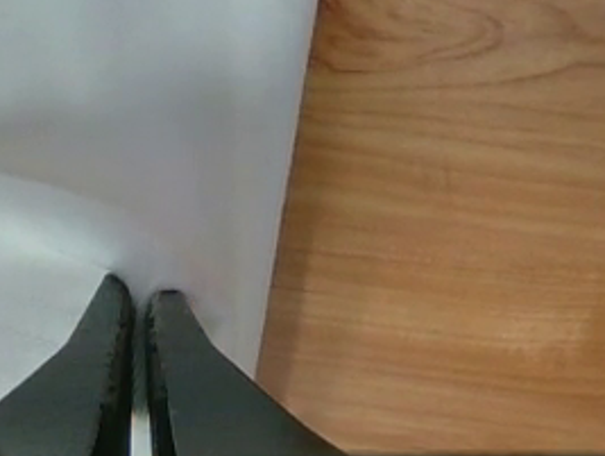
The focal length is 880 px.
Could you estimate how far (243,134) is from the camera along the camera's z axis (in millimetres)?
178

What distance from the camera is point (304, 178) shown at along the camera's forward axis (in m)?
0.189

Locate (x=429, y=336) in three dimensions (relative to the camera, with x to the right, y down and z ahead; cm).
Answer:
(2.8, 2.5, 21.2)

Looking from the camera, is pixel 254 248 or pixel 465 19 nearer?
pixel 465 19

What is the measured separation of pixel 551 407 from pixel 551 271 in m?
0.040

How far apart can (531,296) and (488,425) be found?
40 mm

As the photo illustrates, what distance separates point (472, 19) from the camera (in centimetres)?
17.1

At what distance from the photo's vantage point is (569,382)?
219 millimetres

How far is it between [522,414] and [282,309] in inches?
2.52

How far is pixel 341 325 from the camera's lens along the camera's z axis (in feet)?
0.693

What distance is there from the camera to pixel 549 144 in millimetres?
185

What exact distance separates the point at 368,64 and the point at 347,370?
0.259 ft

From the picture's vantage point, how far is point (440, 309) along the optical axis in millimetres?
208

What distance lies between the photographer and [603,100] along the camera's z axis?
0.589 ft

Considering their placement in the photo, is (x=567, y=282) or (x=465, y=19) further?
(x=567, y=282)

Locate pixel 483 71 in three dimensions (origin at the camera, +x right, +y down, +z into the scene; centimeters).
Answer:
(3.4, -3.0, 17.6)

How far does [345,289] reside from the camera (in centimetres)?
20.5

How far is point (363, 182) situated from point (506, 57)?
1.49 inches

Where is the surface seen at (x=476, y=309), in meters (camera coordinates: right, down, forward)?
(0.038, 0.018, 0.208)

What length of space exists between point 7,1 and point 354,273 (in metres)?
0.096
